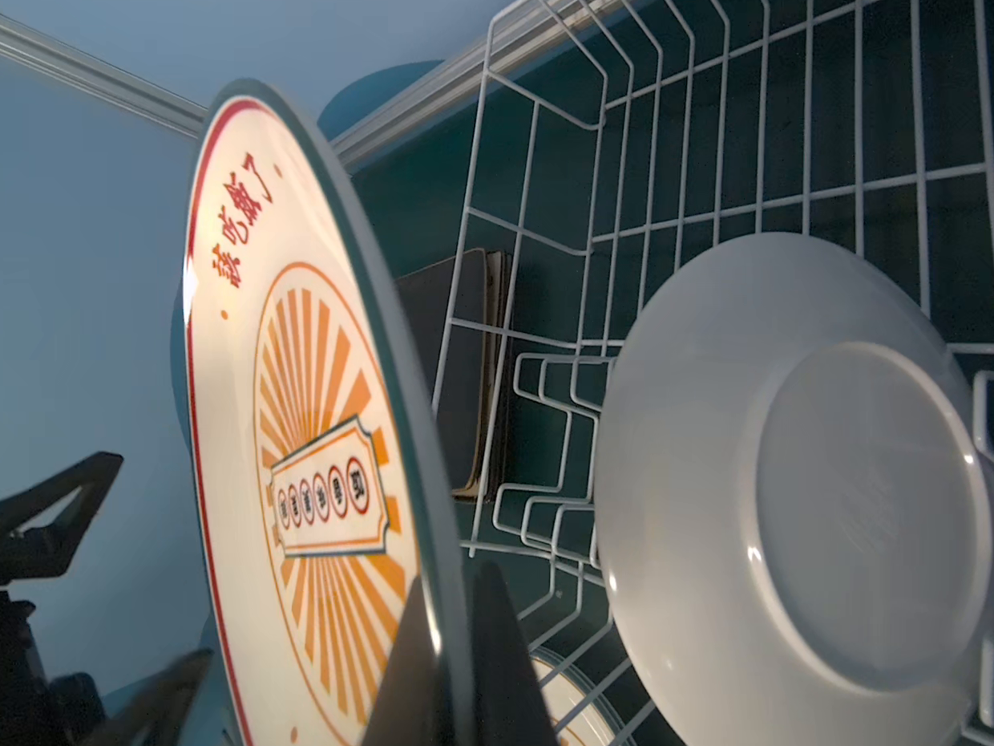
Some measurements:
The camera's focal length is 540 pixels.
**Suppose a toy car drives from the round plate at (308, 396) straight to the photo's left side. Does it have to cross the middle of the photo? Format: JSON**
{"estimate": "no"}

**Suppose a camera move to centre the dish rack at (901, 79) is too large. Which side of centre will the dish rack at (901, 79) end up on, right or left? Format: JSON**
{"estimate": "left"}

